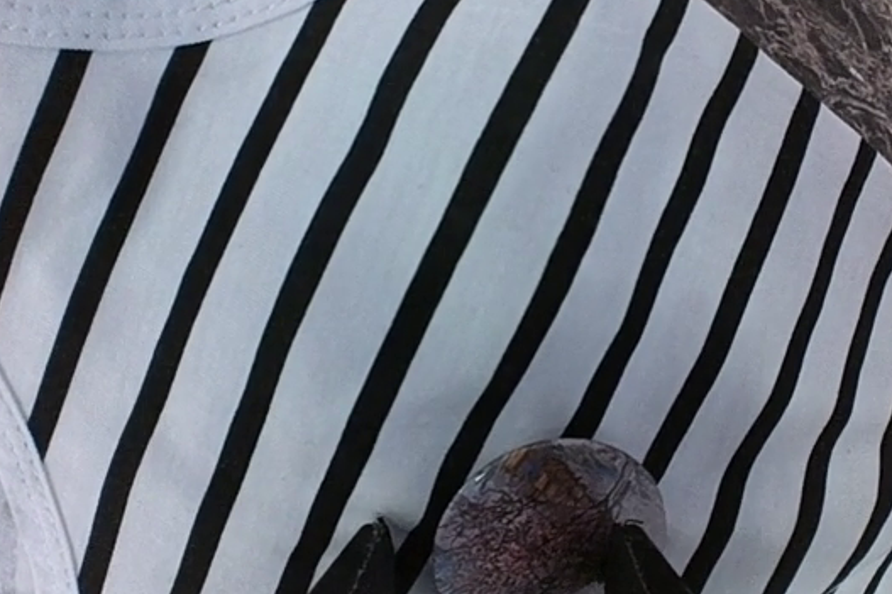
Input: Give the straight-line distance between the garment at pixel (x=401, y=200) and the tool tip. Give it in cm. Write numbers in words.
Output: six centimetres
Input: What is the distance between the camera and the round pinkish-grey brooch (cm)? Write numbers in words.
Output: nine centimetres
